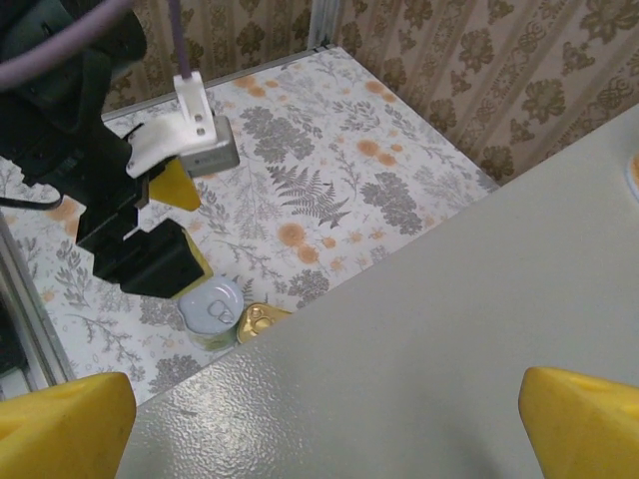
**What's the straight-line gap from fingertip to the can at (212, 308)? Tell me briefly.**
About 37.8 centimetres.

